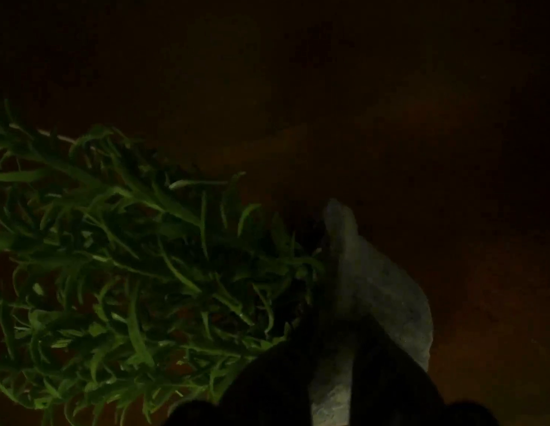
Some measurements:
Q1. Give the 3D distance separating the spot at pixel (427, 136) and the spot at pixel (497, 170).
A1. Around 4.7 centimetres

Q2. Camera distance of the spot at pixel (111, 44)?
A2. Around 21.7 centimetres

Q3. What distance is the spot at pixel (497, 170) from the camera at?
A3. Around 18.5 centimetres

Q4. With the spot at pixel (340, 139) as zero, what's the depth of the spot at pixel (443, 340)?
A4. Around -7.4 centimetres

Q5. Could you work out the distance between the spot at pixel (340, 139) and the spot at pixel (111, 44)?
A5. Around 15.0 centimetres

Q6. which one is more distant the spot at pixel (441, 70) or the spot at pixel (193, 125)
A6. The spot at pixel (193, 125)

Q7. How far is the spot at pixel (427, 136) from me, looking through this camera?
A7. Around 21.2 centimetres

